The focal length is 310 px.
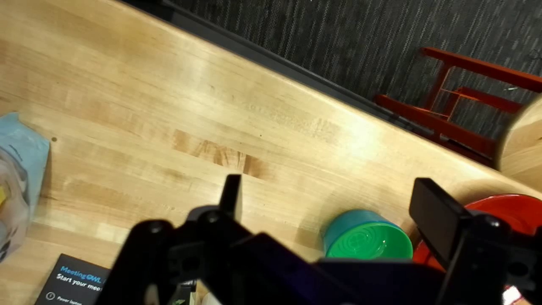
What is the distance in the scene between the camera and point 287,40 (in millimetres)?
1248

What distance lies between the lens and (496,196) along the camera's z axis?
437 millimetres

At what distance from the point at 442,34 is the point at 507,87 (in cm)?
47.3

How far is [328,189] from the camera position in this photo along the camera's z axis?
0.425 m

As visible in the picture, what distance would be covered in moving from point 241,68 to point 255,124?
6.8 cm

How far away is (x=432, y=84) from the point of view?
1.414 m

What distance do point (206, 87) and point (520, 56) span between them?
166.4 cm

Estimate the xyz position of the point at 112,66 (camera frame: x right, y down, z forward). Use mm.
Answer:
(-173, -93, 338)

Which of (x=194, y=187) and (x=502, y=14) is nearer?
(x=194, y=187)

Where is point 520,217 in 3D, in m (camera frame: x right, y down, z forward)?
(0.376, 0.098, 0.470)

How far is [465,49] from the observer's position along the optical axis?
1.381 m

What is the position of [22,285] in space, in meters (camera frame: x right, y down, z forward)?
(-0.342, 0.182, 0.427)

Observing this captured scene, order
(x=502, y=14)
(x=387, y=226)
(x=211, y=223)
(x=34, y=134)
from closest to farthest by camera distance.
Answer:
(x=211, y=223), (x=34, y=134), (x=387, y=226), (x=502, y=14)

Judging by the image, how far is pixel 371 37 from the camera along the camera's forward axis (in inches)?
51.05

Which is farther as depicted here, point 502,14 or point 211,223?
point 502,14

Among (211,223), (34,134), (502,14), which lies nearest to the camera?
(211,223)

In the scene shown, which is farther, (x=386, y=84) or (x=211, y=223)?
(x=386, y=84)

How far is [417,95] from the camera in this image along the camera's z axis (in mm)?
1423

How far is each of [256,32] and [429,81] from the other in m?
0.807

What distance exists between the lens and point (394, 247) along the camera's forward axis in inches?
17.79

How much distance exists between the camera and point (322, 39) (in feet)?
4.159

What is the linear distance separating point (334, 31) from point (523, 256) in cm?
128.2

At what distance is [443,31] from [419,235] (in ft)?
3.915
